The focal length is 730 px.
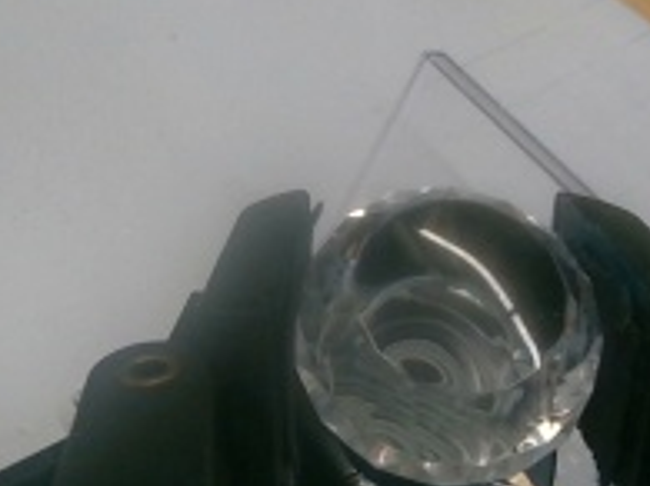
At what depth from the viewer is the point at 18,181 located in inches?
10.70

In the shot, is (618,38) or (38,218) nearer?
(38,218)

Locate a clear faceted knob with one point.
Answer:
[441,334]

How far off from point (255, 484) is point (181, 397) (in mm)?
19

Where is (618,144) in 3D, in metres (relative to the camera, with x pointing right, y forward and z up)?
(0.125, 0.301, 0.042)

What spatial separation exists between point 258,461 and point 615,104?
0.28 meters

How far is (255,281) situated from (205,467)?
0.03m

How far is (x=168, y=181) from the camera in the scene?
276 millimetres

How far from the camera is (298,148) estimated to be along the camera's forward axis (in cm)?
28.9

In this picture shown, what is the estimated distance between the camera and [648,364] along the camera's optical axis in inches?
2.98

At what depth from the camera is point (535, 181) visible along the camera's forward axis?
177 millimetres

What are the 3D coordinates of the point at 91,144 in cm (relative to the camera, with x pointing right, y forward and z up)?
(-8.9, 28.3, 3.8)

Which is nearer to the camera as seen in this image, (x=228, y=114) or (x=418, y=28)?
(x=228, y=114)

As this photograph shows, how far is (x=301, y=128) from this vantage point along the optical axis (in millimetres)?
295

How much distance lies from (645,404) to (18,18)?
1.030 feet

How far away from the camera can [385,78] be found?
12.33 inches

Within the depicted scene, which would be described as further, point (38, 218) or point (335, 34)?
point (335, 34)

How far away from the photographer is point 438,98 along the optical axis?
191 mm
